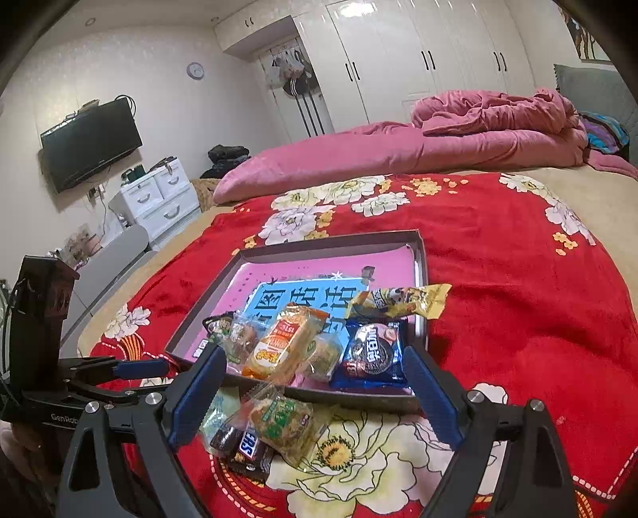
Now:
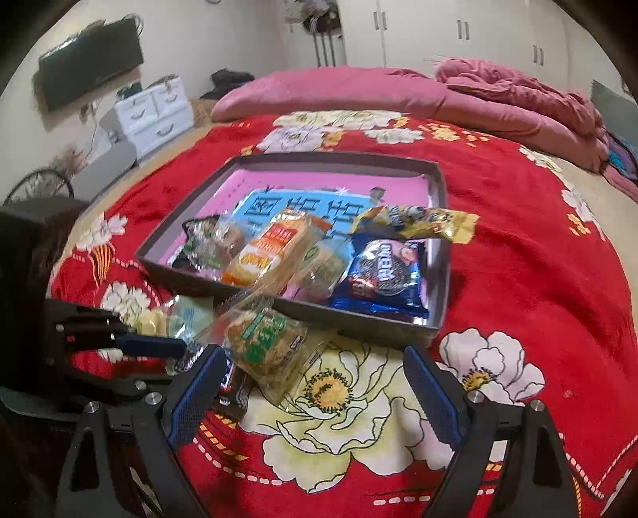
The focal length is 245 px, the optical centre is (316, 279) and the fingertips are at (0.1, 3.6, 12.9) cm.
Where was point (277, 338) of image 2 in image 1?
[290, 418]
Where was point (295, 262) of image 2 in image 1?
[300, 353]
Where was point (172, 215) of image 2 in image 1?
[192, 313]
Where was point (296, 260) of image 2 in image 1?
[301, 351]
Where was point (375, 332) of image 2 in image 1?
[369, 403]
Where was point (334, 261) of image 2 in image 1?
[329, 352]
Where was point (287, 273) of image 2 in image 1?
[294, 363]
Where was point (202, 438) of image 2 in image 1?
[236, 496]
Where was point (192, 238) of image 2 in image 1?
[213, 335]
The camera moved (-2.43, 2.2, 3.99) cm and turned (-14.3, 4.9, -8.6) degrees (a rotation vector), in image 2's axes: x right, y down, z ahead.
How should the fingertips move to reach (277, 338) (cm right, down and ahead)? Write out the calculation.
In image 1: (290, 418)
Lens distortion: too large to triangulate
Estimated depth ≈ 14.1 cm
Right of the camera = (x - centre x) × depth / focal length = (277 - 316) × 14.1 / 245 = -2.2 cm
Down from the camera = (y - centre y) × depth / focal length = (338 - 279) × 14.1 / 245 = 3.4 cm
Offset = (right, down, depth) - fingertips = (-2.2, 3.4, 14.1) - (0.1, 3.6, 12.9) = (-2.3, -0.2, 1.2) cm
Is that point where the fingertips would close? maybe
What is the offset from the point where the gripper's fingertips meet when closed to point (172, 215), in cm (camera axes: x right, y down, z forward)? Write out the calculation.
In image 1: (192, 313)
Lens distortion: too large to triangulate
Estimated depth ≈ 26.4 cm
Right of the camera ≈ -18.1 cm
Down from the camera ≈ -8.0 cm
Offset = (right, down, depth) - fingertips = (-18.1, -8.0, 26.4) - (0.1, 3.6, 12.9) = (-18.2, -11.6, 13.5) cm
Is that point where the fingertips would close? no
